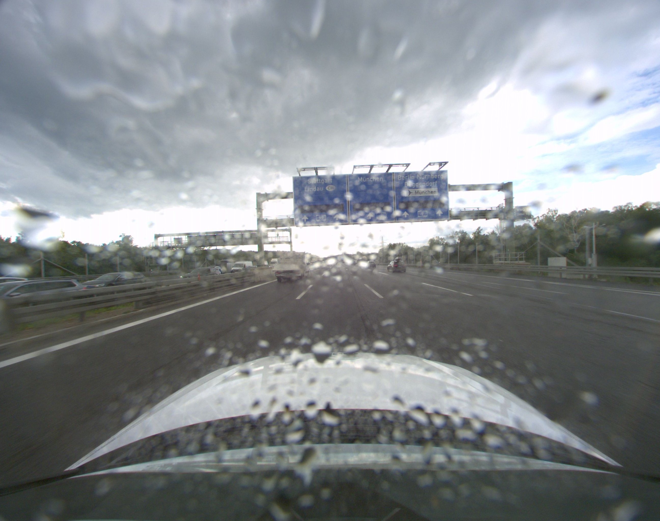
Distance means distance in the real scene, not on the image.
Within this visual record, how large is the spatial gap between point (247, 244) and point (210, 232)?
825 centimetres

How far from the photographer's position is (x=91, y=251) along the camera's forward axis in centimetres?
7135

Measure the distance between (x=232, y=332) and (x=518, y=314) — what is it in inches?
286

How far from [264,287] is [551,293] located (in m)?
14.7

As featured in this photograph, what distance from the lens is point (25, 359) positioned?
416 cm

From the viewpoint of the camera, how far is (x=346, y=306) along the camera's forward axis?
837 cm

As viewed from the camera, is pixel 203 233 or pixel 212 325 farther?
pixel 203 233

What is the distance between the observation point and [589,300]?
8.60m

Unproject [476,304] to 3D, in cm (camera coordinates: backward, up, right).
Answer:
(-829, -150, 475)

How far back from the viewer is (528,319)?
6.12m

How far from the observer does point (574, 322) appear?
571 cm

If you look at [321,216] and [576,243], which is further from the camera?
[576,243]

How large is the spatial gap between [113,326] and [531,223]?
3501 inches

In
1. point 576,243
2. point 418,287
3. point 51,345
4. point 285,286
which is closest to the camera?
point 51,345

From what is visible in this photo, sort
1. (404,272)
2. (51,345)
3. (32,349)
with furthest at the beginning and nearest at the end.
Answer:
(404,272) > (51,345) > (32,349)

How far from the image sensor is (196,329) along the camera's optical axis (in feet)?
19.2

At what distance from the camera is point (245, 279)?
16.9 m

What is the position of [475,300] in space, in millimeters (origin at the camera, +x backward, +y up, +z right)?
(-8945, -1498, 5104)

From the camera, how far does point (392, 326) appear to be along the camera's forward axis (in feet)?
19.1

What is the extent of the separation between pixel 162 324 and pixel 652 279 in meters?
23.6

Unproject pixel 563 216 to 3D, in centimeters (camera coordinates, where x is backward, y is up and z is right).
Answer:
(-6117, 1043, 5680)

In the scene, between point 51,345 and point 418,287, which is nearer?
point 51,345

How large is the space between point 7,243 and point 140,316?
82.2 m
